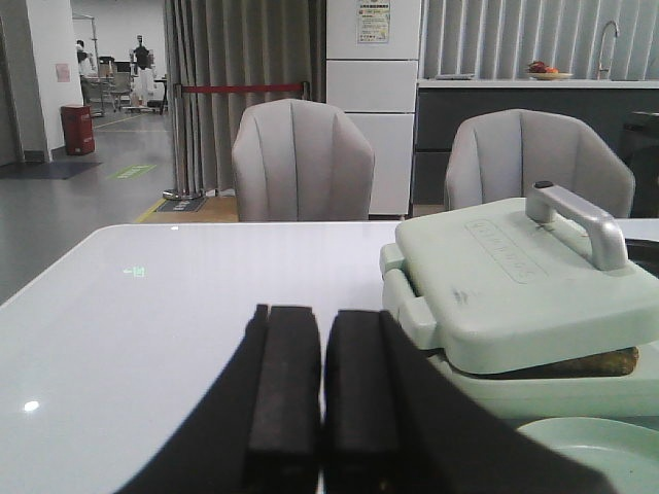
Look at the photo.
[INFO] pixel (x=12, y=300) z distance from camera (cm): 61
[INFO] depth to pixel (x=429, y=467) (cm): 6
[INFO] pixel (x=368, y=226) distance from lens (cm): 89
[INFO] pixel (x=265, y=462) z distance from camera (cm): 7
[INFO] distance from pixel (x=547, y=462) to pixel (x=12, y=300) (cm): 69
